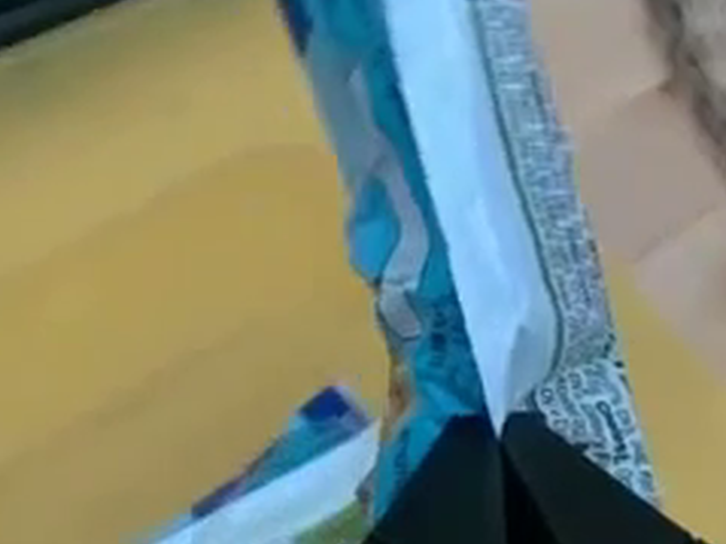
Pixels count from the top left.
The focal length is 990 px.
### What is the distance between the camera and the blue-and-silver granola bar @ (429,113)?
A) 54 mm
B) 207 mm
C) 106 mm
C

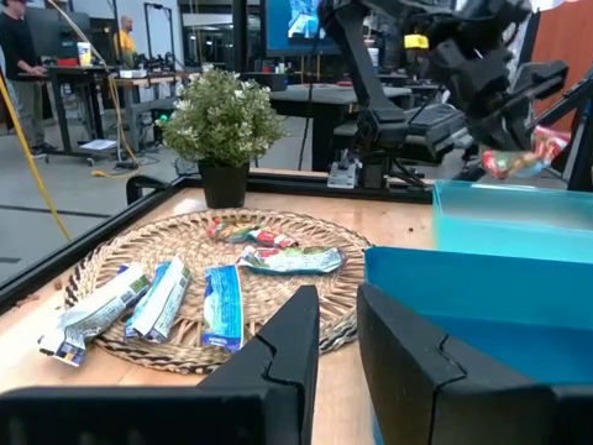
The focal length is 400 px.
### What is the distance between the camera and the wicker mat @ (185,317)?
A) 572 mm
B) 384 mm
B

